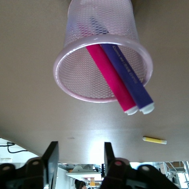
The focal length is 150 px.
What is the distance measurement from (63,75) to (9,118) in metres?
0.389

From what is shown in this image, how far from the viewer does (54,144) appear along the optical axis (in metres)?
0.148

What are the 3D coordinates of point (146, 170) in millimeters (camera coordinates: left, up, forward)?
(-36, -52, 104)

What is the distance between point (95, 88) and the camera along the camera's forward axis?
182 millimetres

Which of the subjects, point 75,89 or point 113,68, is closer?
point 113,68

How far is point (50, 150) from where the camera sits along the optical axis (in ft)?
0.451

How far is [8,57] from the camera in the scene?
245 millimetres

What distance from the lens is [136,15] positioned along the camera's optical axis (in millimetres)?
187

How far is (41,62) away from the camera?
0.257 meters

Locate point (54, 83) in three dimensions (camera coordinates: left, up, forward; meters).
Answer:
(0.081, 0.023, 0.306)

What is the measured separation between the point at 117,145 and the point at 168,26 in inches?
24.13

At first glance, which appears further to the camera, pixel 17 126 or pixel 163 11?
pixel 17 126

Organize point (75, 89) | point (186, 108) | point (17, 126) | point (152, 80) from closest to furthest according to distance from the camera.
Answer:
point (75, 89) < point (152, 80) < point (186, 108) < point (17, 126)

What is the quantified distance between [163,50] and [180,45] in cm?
2.4

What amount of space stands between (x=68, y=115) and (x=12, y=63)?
0.225m

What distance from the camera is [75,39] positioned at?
0.124 meters

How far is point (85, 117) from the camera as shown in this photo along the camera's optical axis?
446mm
